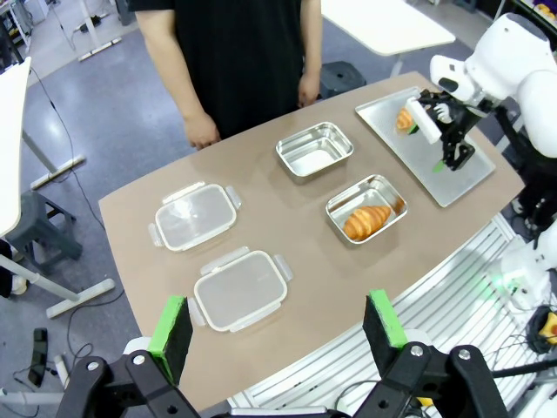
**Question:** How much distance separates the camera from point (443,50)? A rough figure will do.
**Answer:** 2.70 meters

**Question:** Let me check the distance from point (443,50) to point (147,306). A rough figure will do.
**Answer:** 3.48 meters

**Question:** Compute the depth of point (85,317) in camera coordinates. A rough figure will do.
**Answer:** 1.48 meters

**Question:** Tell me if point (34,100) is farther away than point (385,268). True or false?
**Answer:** true

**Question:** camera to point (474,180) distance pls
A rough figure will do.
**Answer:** 0.83 meters

